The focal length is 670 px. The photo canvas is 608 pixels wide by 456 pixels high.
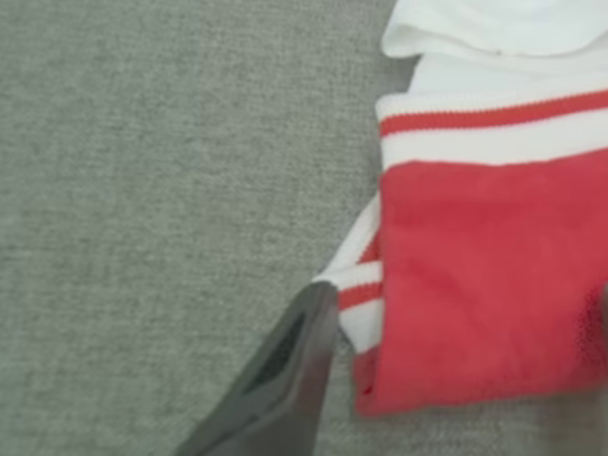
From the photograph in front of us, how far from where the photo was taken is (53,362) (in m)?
0.11

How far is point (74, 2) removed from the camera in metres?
0.17

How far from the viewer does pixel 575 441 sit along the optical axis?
99 mm

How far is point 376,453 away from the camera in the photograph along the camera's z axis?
100mm

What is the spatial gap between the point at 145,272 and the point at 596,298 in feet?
0.26

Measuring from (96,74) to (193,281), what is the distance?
58 mm

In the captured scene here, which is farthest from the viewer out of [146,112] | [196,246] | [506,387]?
[146,112]

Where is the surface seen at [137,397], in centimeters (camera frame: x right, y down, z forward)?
(-2.5, 2.6, 10.7)

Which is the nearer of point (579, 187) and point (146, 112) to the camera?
point (579, 187)

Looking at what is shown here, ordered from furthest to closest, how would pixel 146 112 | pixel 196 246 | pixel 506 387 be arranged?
pixel 146 112 → pixel 196 246 → pixel 506 387

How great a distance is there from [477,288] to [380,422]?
0.089 ft

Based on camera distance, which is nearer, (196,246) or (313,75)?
(196,246)

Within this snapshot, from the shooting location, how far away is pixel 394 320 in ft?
0.34

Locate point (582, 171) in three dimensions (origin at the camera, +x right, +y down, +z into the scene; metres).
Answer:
(0.051, -0.011, 0.114)

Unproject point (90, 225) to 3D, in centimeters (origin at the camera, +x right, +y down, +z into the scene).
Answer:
(-3.6, 0.0, 12.7)

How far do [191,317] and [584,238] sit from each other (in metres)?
0.07

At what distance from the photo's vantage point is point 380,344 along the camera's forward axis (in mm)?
101

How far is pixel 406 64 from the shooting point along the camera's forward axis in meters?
0.16

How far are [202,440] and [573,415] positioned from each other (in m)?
0.06

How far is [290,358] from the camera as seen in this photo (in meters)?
0.09

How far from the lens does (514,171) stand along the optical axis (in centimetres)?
11.5

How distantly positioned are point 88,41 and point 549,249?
0.361 feet

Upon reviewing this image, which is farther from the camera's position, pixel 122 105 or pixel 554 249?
pixel 122 105
